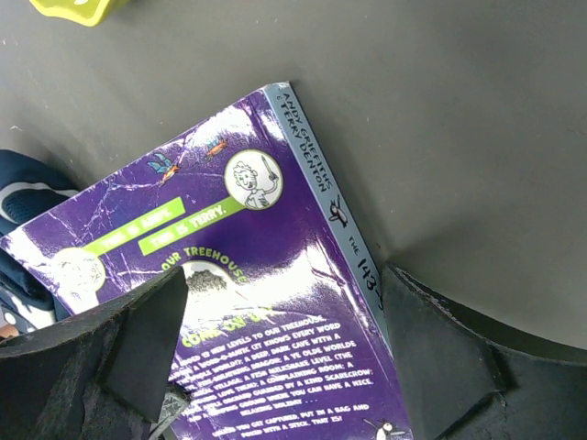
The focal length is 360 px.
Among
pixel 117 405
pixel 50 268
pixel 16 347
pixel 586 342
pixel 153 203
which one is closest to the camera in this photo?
pixel 16 347

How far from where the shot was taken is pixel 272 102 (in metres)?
0.12

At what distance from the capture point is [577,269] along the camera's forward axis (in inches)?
4.11

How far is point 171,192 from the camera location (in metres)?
0.14

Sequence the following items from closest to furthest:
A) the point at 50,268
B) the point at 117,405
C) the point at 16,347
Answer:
the point at 16,347
the point at 117,405
the point at 50,268

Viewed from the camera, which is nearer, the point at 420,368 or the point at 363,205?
the point at 420,368

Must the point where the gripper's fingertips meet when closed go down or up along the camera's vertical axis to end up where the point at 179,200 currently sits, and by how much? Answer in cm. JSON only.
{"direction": "up", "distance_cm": 2.9}

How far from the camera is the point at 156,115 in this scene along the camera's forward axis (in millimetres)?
207

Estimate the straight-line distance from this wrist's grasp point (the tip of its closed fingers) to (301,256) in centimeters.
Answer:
1.4

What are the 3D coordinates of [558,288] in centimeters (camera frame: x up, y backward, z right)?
(-2.0, -11.0, 8.2)

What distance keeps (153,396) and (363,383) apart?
0.08 m

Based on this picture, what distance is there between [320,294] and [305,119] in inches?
2.68

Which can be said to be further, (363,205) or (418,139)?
(363,205)

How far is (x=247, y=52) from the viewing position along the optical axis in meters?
0.14

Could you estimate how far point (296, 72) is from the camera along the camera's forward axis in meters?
0.14

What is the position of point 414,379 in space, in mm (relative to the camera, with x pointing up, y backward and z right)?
(-48, -110, 37)

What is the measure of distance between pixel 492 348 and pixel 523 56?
7.3 cm

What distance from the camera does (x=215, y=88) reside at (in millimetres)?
166

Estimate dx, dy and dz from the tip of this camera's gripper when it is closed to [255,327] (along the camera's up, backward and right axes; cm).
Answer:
(-2.6, -0.8, -1.3)

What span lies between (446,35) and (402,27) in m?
0.01

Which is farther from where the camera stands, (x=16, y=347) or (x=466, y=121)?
(x=466, y=121)

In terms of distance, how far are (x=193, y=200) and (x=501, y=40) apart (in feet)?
0.37

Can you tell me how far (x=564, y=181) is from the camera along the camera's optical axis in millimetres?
97

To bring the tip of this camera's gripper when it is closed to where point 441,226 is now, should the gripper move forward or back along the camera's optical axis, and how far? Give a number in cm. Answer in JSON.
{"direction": "back", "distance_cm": 2.3}

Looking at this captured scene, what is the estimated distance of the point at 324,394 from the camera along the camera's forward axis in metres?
0.16

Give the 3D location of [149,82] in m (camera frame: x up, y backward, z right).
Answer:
(0.078, -0.196, -0.079)

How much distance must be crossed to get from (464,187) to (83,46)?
23.9cm
